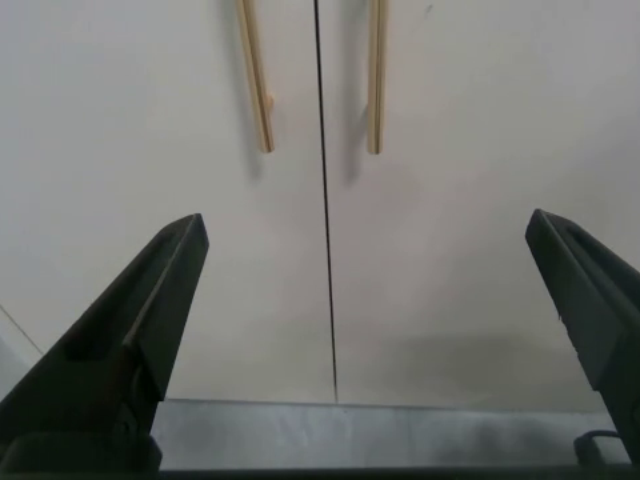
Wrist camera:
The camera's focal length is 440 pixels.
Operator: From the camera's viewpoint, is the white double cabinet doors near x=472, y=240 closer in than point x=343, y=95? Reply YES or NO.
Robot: NO
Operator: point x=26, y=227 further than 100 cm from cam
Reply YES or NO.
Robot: NO
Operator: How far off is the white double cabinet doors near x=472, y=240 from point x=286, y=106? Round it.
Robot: 21 cm
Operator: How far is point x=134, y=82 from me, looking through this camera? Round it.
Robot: Maybe 31 cm.
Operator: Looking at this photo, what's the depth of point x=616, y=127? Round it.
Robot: Roughly 31 cm from the viewpoint.
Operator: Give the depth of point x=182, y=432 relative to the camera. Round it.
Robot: It's about 77 cm away.
